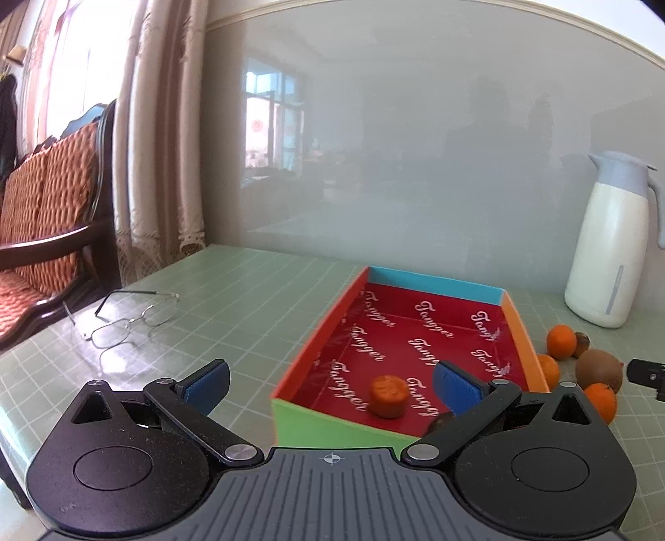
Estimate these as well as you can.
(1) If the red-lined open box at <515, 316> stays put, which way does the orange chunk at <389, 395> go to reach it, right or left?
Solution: Right
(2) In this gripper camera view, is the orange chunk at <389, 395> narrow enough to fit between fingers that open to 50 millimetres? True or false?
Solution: True
